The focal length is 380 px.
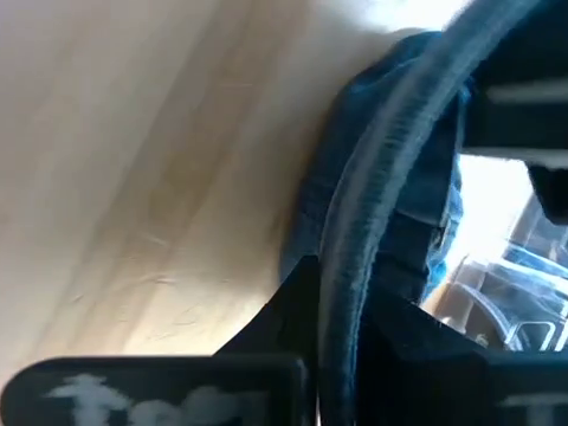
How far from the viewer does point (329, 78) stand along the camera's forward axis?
0.444 feet

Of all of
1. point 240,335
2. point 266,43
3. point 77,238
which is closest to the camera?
point 240,335

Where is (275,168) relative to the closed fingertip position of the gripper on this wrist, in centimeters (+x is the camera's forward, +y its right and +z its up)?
(2.1, -1.7, 3.3)

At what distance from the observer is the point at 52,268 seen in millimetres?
86

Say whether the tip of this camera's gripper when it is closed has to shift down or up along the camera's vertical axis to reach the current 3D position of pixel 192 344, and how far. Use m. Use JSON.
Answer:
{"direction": "down", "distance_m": 0.026}

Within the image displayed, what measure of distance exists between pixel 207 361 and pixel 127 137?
0.221 feet

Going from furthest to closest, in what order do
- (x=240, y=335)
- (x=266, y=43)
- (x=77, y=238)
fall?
(x=266, y=43)
(x=77, y=238)
(x=240, y=335)

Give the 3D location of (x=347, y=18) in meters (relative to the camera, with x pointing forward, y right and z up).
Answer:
(0.131, 0.022, 0.067)

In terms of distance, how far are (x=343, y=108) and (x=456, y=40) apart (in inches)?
2.80

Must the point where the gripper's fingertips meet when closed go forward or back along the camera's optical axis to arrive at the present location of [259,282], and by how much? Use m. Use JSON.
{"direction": "forward", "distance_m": 0.038}

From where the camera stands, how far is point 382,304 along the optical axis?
75 mm

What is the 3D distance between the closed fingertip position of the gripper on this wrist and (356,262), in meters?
0.039

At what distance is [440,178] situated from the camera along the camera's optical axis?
11.2 cm

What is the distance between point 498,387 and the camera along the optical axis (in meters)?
0.035

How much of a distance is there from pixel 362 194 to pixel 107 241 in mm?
62

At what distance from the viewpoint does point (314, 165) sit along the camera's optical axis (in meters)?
0.143

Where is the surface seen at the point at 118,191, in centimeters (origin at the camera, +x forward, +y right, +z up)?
(9.1, -3.8, 0.5)

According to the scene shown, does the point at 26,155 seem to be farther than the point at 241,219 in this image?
No

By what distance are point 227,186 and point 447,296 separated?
1.187 ft

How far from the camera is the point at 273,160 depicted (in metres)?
0.128

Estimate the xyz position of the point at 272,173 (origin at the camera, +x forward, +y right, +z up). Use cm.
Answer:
(13.0, -0.4, 1.3)

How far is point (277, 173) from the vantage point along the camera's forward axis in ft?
0.434

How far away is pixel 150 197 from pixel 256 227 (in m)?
0.044

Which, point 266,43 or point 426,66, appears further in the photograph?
point 266,43

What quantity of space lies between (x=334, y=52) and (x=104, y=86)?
0.263ft

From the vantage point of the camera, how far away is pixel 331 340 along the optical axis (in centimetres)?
7.1

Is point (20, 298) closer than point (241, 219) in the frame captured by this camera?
Yes
